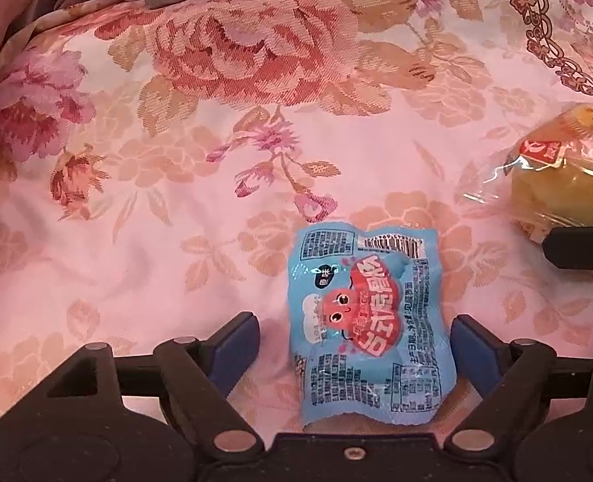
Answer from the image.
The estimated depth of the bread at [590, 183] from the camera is 0.123 meters.
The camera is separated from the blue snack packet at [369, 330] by 0.139 meters.
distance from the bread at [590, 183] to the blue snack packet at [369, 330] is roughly 0.101 meters
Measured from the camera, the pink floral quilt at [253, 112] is 0.246 meters away.
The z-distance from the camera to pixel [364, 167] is 0.210 meters.
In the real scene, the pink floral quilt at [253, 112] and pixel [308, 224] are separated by 0.097 meters, point to point.
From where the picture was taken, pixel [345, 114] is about 0.239 meters away.
